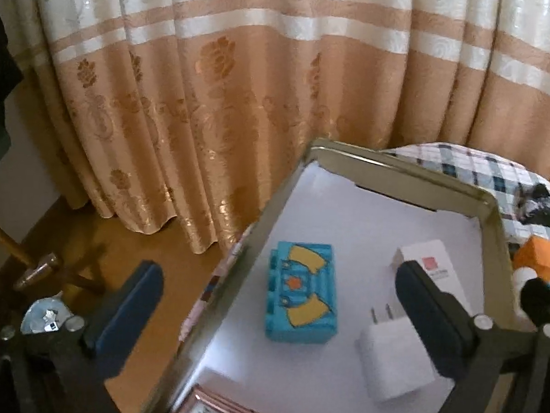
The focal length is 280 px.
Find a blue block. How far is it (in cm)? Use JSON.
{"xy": [300, 297], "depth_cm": 15.6}
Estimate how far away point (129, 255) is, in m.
0.881
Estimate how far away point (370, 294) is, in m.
0.189
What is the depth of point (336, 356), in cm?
15.4
